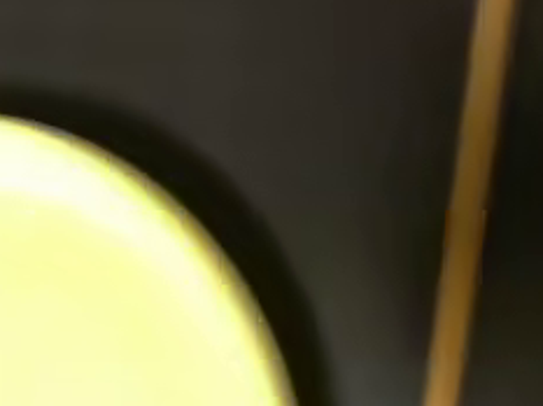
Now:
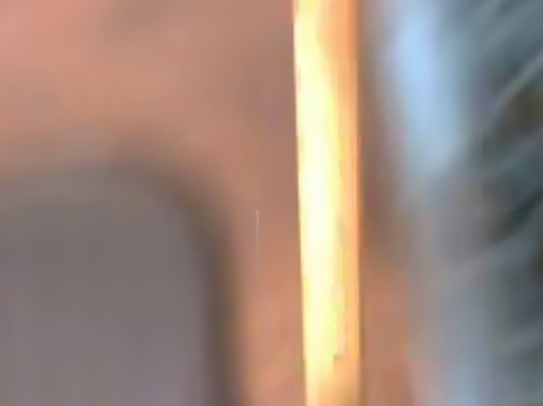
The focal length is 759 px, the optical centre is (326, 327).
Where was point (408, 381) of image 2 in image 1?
out of view
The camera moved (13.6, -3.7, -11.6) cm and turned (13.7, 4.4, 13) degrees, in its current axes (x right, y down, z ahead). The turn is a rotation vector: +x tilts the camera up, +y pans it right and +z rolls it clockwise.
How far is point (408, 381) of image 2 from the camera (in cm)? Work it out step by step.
In image 1: out of view, so can't triangulate
Estimated depth: about 28.7 cm
